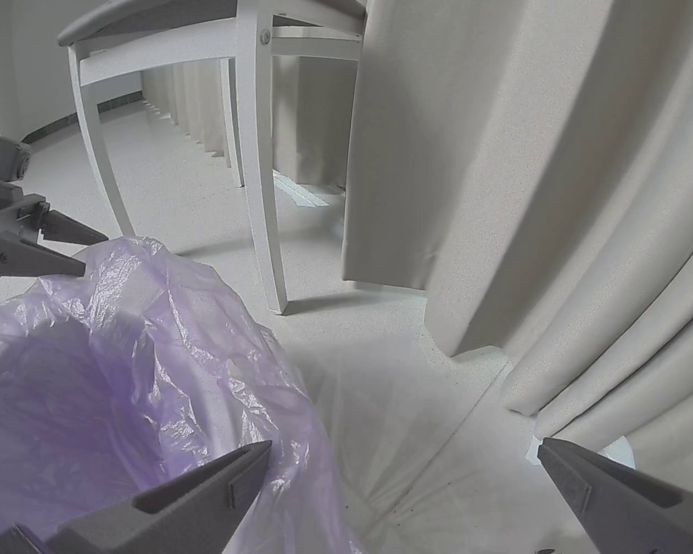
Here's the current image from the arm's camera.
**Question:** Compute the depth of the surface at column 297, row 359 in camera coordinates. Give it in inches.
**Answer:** 16.3 inches

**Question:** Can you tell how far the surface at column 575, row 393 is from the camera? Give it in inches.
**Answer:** 8.8 inches

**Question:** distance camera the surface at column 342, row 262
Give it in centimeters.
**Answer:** 47.4 centimeters

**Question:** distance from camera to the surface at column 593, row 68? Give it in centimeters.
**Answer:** 13.2 centimeters

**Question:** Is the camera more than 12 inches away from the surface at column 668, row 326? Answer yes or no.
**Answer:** no

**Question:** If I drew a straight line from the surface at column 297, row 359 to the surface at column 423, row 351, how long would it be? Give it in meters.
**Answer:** 0.191 meters

